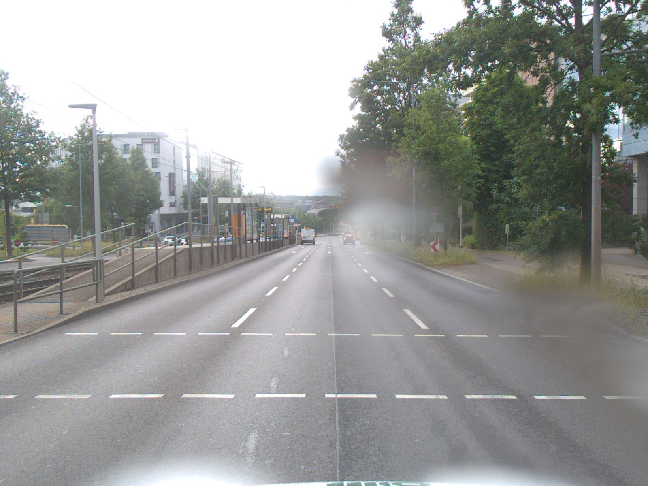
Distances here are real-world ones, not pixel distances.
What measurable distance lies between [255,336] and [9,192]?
45.2m

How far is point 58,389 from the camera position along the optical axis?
681 centimetres

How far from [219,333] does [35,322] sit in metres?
3.52

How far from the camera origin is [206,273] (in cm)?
2545

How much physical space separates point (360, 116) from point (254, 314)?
33.3m

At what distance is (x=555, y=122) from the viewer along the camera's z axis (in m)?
16.3

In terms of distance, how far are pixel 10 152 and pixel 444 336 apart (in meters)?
47.5

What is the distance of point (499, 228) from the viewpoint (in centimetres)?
4821

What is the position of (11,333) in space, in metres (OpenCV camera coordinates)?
(-4.98, 1.37, 10.58)

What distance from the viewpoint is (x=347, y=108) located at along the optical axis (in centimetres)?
4687

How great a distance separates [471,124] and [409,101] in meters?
9.25

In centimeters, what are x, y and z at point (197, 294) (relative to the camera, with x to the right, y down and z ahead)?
(-336, 130, 1756)

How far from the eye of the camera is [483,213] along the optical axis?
5022cm

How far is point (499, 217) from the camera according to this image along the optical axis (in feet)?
157

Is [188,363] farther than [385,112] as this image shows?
No

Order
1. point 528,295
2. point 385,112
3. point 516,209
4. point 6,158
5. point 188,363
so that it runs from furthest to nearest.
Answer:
point 6,158 > point 516,209 > point 385,112 > point 528,295 > point 188,363

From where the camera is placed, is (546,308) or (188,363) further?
(546,308)

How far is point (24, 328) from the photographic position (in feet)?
36.3

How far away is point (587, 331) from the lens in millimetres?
10911

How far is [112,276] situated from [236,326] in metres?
8.04

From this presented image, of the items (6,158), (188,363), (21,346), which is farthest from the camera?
(6,158)

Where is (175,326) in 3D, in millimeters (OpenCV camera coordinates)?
(-2572, 1378, 11460)

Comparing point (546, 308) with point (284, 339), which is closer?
point (284, 339)
